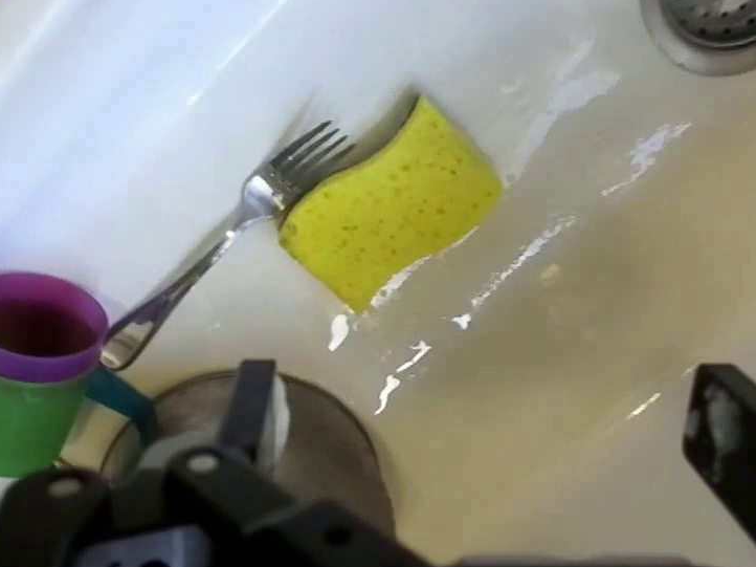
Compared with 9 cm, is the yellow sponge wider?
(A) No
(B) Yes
A
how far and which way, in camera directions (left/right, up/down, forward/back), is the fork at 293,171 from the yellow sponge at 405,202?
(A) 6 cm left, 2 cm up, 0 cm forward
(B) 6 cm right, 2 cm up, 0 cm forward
A
